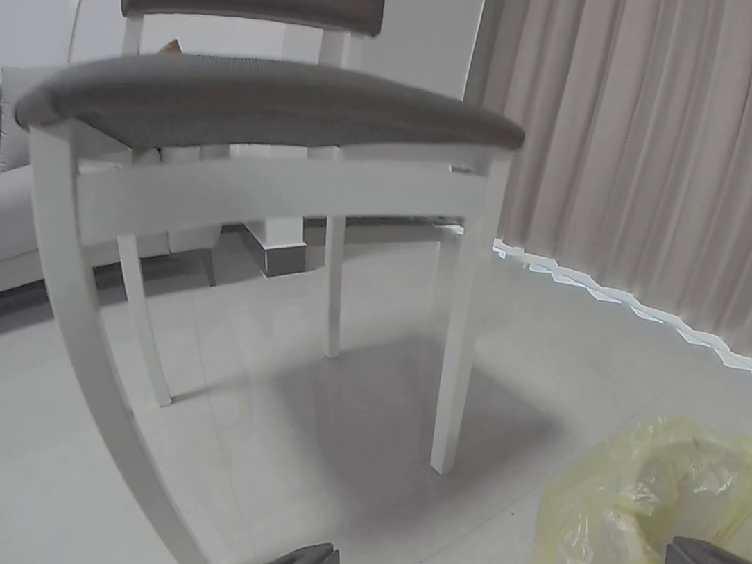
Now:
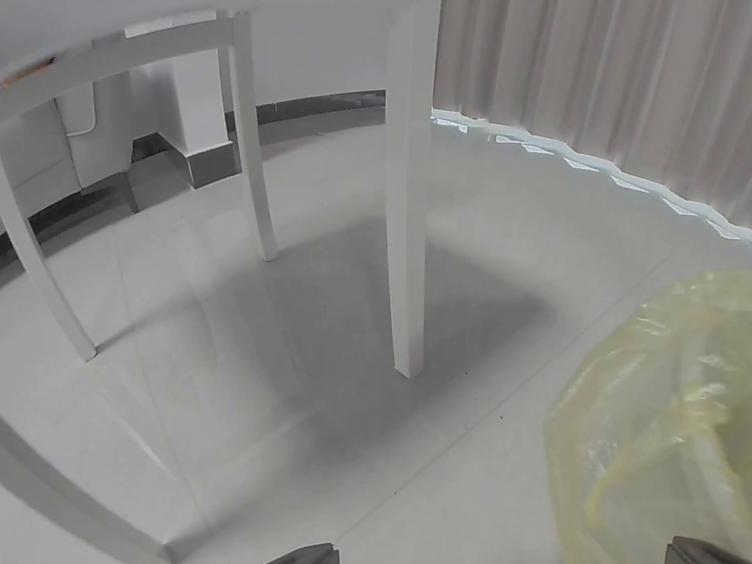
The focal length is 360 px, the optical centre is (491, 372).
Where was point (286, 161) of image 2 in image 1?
[350, 266]
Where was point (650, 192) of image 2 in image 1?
[664, 323]
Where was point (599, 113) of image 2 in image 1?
[622, 252]
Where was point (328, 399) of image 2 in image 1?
[373, 481]
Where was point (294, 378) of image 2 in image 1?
[346, 459]
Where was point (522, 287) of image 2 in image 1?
[540, 408]
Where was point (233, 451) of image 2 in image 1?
[289, 508]
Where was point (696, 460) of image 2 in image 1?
[622, 523]
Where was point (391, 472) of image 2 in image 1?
[419, 546]
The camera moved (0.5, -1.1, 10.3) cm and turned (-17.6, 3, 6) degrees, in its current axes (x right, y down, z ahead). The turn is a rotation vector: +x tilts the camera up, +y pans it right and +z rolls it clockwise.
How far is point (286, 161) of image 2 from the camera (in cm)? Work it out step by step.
Same point in image 1: (350, 266)
Lens distortion: too large to triangulate
Depth ≈ 91.4 cm
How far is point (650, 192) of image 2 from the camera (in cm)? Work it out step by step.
Same point in image 1: (664, 323)
Lens distortion: too large to triangulate
Depth ≈ 117.2 cm
